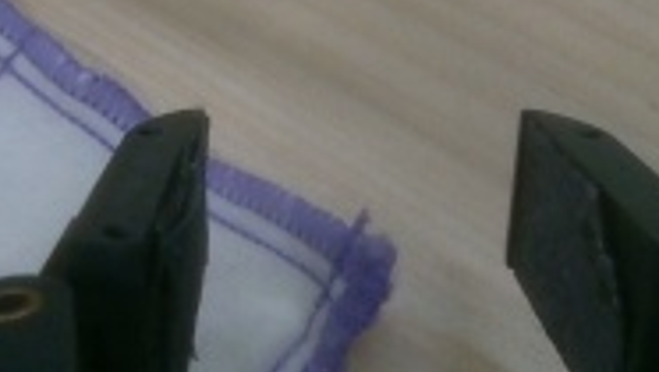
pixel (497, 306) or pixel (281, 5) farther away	Pixel (281, 5)
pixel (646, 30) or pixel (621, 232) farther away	Pixel (646, 30)
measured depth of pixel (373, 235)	0.142 metres
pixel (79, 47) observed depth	0.156 metres
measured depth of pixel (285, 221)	0.142 metres
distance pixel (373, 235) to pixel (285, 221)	0.016 metres
